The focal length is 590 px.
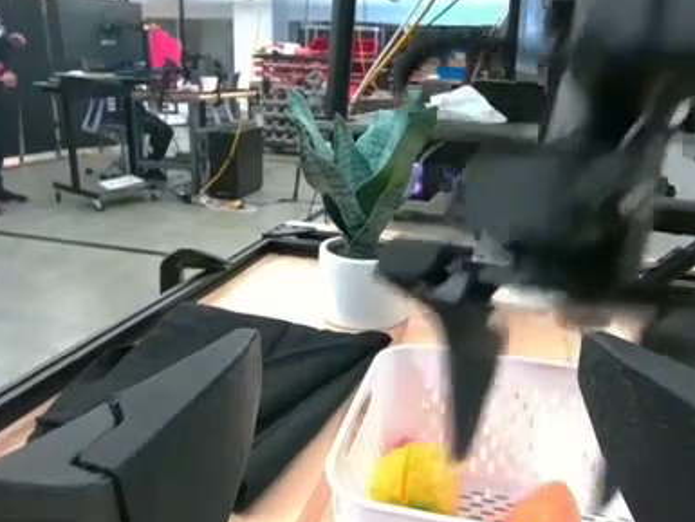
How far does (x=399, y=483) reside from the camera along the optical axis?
13.10 inches

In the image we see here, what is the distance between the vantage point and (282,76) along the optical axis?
4.823m

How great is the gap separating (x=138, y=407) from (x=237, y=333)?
3.2cm

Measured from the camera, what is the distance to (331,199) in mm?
691

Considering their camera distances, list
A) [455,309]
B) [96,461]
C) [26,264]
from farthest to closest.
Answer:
1. [26,264]
2. [455,309]
3. [96,461]

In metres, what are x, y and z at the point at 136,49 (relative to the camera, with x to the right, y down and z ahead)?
(-1.763, -1.767, 4.916)

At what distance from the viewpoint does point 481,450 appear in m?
0.409

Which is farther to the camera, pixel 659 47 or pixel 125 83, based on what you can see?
pixel 125 83

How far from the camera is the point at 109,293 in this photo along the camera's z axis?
9.691 ft

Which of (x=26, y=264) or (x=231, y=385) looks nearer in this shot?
(x=231, y=385)

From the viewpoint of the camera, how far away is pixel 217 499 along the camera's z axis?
0.086 meters

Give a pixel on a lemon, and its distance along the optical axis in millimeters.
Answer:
[408, 475], 334 millimeters

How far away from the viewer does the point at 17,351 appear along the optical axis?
7.897 feet

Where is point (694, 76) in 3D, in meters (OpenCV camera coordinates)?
(0.112, -0.059, 0.182)

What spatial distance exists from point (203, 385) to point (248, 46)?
544.9 cm

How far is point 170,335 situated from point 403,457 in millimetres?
324

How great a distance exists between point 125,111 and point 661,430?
5129 millimetres

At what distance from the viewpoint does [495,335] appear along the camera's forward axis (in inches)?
10.37
